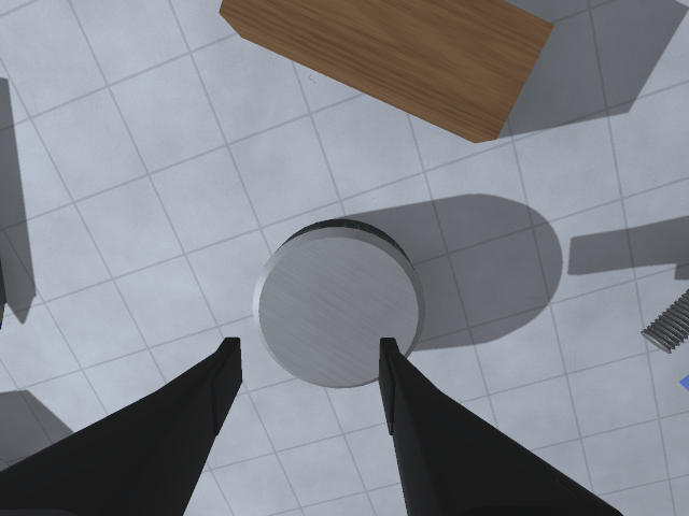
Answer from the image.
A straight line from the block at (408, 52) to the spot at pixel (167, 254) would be 16.2 centimetres long.
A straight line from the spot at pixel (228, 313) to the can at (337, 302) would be 7.8 centimetres long.
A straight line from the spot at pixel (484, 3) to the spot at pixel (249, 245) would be 15.7 centimetres long.
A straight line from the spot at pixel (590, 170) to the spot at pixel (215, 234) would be 20.2 centimetres long.
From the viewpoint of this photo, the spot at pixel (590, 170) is 19.2 centimetres away.
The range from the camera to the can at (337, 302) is 17.7 centimetres.
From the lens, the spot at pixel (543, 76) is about 18.2 centimetres away.
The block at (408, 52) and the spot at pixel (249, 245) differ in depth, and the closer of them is the block at (408, 52).
